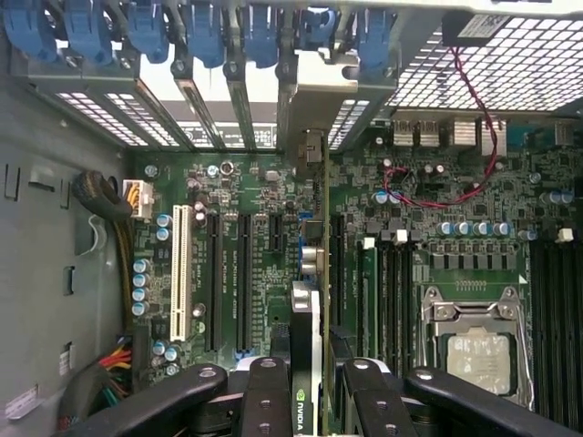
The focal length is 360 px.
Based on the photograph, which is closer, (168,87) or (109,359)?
(168,87)

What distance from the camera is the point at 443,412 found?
9.1cm

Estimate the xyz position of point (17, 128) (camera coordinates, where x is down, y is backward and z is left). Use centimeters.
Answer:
(-3.7, -14.0, 10.8)

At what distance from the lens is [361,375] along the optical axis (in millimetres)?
100

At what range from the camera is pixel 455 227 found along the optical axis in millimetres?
249

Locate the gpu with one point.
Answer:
[316,301]

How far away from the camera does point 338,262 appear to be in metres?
0.243

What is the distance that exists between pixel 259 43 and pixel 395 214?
0.160 m

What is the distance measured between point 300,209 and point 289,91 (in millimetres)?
108

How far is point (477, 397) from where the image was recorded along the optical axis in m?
0.087

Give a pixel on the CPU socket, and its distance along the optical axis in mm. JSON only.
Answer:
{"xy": [478, 350], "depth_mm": 240}

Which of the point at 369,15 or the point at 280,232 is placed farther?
the point at 280,232

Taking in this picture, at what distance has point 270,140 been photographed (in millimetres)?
225

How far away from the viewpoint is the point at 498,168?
24.5cm

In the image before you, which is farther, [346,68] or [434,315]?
[434,315]

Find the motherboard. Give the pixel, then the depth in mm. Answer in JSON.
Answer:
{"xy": [265, 264], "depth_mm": 243}

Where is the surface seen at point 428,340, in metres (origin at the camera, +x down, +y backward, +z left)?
(0.080, -0.242, -0.094)

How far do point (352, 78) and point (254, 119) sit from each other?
6.5 cm

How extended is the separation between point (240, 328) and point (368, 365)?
0.142 meters

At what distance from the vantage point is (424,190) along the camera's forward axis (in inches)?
9.75
